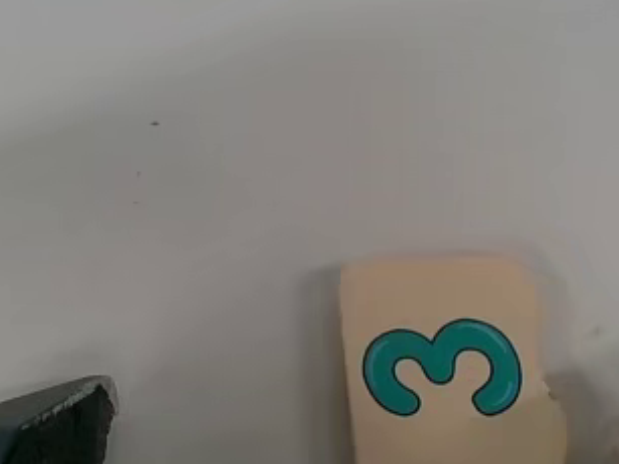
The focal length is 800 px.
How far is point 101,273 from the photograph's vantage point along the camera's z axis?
120 mm

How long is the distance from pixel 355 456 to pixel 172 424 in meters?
0.03

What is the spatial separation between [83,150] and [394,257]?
5.4 centimetres

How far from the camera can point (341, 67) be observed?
143 mm

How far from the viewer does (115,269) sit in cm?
12.0

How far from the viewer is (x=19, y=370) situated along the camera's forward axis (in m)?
0.11

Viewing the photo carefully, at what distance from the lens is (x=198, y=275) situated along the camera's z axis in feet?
0.39

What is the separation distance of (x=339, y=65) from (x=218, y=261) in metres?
0.04

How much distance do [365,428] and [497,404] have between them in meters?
0.02

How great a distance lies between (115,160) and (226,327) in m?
0.04

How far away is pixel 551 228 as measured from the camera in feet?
0.41

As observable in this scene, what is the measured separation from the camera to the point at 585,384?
0.361ft

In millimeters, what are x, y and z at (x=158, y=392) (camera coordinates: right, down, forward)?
(-21, 22, 109)

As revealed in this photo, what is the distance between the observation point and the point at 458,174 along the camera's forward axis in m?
0.13

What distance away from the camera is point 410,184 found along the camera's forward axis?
129mm

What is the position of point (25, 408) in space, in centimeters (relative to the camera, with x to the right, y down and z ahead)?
(-3.0, 1.9, 8.3)

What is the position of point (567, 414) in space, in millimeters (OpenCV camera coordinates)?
(35, 25, 107)

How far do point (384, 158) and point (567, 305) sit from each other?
0.04m
